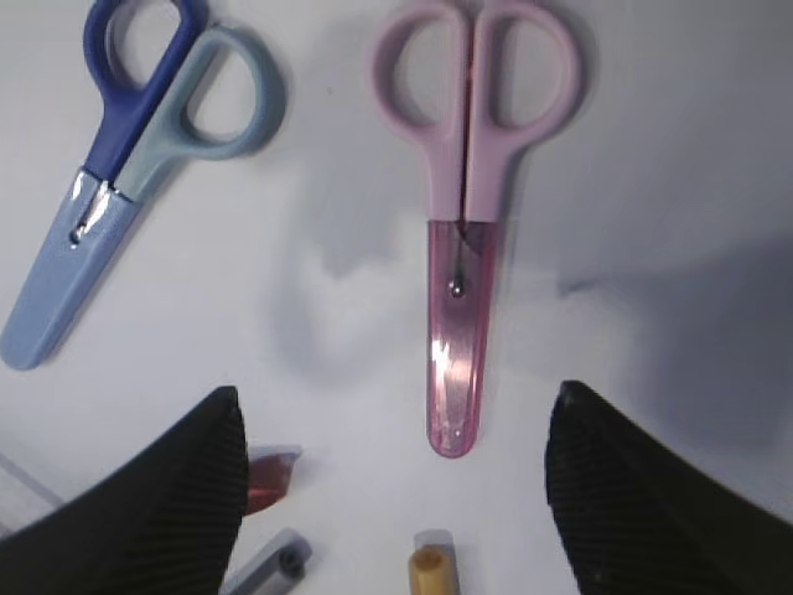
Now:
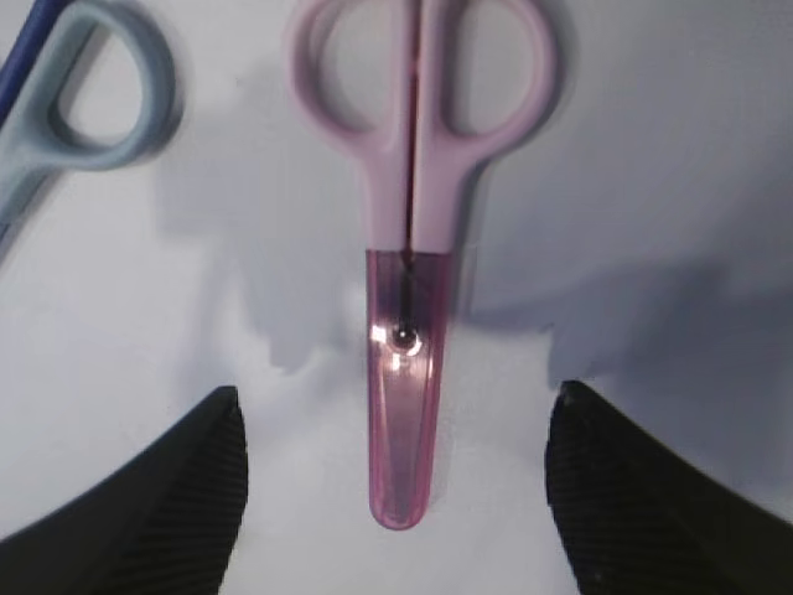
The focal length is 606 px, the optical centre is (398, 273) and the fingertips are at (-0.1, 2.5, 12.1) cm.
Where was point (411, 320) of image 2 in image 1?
[464, 279]
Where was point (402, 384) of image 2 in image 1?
[455, 333]
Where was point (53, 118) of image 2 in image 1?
[184, 119]
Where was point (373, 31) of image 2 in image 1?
[436, 48]
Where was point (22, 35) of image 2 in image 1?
[167, 53]
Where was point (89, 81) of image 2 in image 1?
[213, 89]
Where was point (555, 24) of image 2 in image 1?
[580, 40]
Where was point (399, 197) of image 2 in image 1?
[455, 177]
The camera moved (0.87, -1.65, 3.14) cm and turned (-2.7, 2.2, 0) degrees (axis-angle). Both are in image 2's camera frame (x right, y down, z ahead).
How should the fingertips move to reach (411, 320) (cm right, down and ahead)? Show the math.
Match in image 1: (464, 279)
Lens distortion: small
With the camera's turn undone = (464, 279) rotated by (2.7, -2.2, 0) degrees = (441, 250)
Parallax in y = 250 - 320 = -70 px
Pixels from centre = 250 - 273 = -23 px
Depth = (focal length * move down - pixels from centre * move ahead) / parallax = (606 * (-1.65) - (-23) * 3.14) / (-70) = (-999.9 - (-72.22)) / (-70) = -927.68 / (-70) = 13.3 cm
Right of the camera = (x - centre x) * depth / focal length = (411 - 398) * 13.3 / 606 = 0.3 cm
Down from the camera = (y - centre y) * depth / focal length = (320 - 273) * 13.3 / 606 = 1.0 cm
Offset = (right, down, depth) - fingertips = (0.3, 1.0, 13.3) - (-0.1, 2.5, 12.1) = (0.4, -1.5, 1.2) cm
Would closing now pinch that exact spot? no
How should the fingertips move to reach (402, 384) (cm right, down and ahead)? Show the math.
Match in image 1: (455, 333)
Lens distortion: small
With the camera's turn undone = (455, 333) rotated by (2.7, -2.2, 0) degrees = (431, 304)
Parallax in y = 304 - 384 = -80 px
Pixels from centre = 304 - 273 = 31 px
Depth = (focal length * move down - pixels from centre * move ahead) / parallax = (606 * (-1.65) - 31 * 3.14) / (-80) = (-999.9 - 97.34) / (-80) = -1097.24 / (-80) = 13.7 cm
Right of the camera = (x - centre x) * depth / focal length = (402 - 398) * 13.7 / 606 = 0.1 cm
Down from the camera = (y - centre y) * depth / focal length = (384 - 273) * 13.7 / 606 = 2.5 cm
Offset = (right, down, depth) - fingertips = (0.1, 2.5, 13.7) - (-0.1, 2.5, 12.1) = (0.2, 0.0, 1.6) cm
Would closing now pinch that exact spot? no
